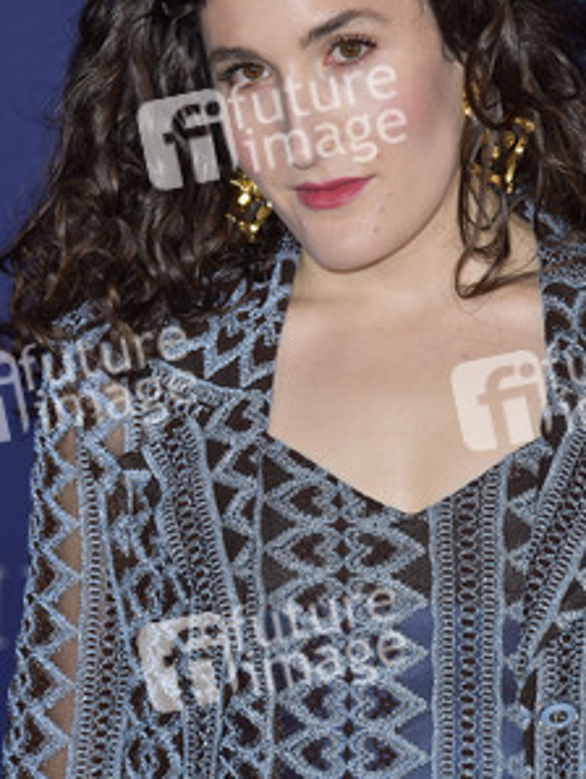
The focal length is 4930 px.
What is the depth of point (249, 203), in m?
2.652
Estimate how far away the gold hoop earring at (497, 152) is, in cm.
272.0
